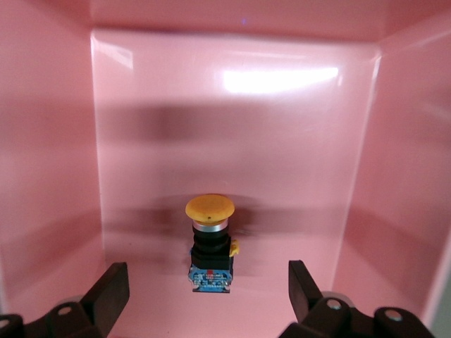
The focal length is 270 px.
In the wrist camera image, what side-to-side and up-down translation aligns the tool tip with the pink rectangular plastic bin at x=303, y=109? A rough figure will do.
right 0.07 m, then up 0.10 m
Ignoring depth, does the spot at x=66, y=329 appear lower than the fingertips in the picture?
yes
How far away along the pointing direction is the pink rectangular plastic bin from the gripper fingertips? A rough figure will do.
0.06 m
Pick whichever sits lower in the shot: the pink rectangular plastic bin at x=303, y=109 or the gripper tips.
the gripper tips
